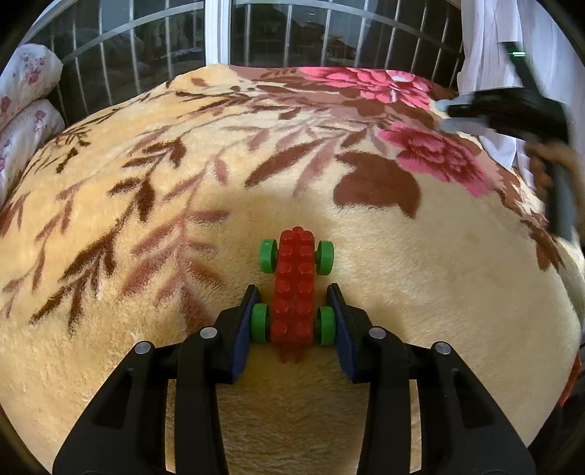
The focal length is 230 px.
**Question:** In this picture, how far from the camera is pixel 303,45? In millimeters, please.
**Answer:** 458

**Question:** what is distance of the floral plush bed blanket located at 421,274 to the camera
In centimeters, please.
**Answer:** 13.6

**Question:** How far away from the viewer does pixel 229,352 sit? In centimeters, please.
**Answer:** 7.0

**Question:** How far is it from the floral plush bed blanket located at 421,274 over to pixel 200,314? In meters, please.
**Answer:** 0.140

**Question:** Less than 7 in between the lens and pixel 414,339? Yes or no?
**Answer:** yes

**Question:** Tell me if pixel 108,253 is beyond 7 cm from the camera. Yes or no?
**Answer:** yes

